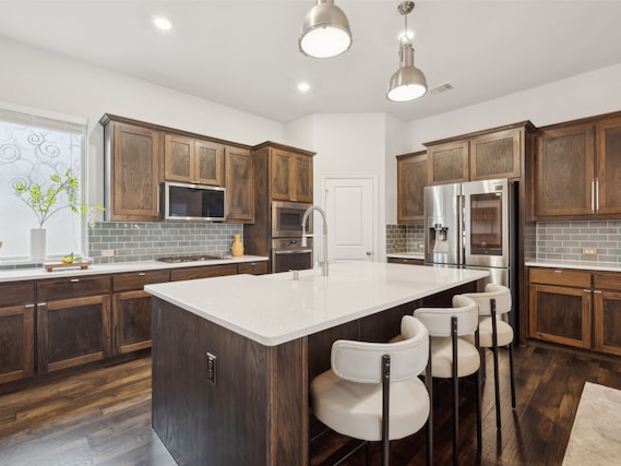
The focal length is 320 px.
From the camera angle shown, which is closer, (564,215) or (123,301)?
(123,301)

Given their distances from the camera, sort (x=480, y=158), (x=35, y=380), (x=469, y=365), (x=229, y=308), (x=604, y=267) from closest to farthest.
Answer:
(x=229, y=308), (x=469, y=365), (x=35, y=380), (x=604, y=267), (x=480, y=158)

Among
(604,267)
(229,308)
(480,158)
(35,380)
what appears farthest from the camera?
(480,158)

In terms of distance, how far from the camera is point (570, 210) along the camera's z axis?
11.8 feet

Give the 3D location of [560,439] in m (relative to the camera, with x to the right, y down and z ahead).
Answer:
(1.49, 1.23, 1.96)

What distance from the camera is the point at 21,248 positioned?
2.99 meters

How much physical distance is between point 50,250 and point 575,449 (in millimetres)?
4477

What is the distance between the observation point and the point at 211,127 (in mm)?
4387

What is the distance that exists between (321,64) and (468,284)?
266 cm

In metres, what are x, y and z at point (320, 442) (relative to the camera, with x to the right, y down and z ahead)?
(0.06, 1.23, 1.90)

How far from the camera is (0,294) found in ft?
7.93

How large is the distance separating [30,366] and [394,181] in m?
4.75

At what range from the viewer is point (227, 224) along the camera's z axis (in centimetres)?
453

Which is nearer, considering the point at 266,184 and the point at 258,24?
the point at 258,24

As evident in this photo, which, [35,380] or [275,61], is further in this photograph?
[275,61]

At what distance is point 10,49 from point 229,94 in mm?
2142

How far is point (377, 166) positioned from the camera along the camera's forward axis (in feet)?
16.0

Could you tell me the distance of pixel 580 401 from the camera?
7.85 ft

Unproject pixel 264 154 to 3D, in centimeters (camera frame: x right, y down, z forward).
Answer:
(-62, -106, 430)

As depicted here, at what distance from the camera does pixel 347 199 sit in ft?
16.1

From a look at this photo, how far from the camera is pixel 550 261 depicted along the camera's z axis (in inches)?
149

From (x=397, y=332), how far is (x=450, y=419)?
0.63m

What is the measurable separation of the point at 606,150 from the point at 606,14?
4.22 feet
